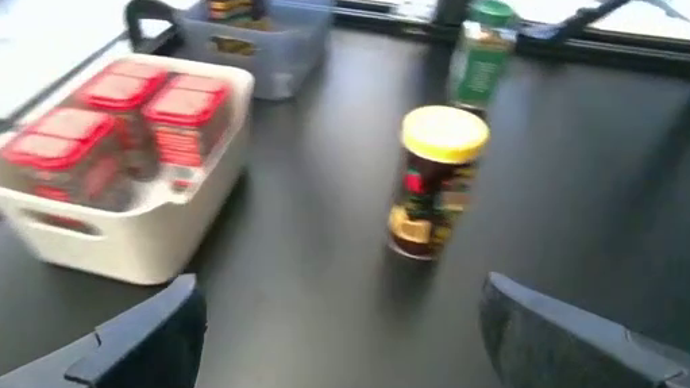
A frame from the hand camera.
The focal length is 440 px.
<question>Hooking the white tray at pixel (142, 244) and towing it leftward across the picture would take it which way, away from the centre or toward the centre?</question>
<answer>away from the centre</answer>
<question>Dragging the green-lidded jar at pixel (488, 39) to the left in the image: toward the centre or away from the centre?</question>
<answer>toward the centre</answer>
